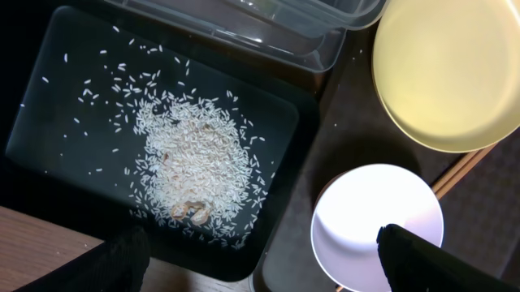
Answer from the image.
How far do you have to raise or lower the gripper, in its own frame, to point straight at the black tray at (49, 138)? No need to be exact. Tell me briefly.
It's 3 cm down.
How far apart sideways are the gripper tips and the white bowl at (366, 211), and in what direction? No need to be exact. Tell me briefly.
11 cm to the right.
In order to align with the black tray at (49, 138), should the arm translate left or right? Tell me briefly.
Left.
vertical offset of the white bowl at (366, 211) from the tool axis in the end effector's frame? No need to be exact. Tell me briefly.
Shift 11 cm down.
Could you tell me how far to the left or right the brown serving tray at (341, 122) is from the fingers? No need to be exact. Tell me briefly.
From here, 8 cm to the right.
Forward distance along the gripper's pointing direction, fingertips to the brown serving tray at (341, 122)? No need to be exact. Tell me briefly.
Approx. 18 cm.
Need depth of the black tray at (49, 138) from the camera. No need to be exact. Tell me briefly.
25 cm or so.
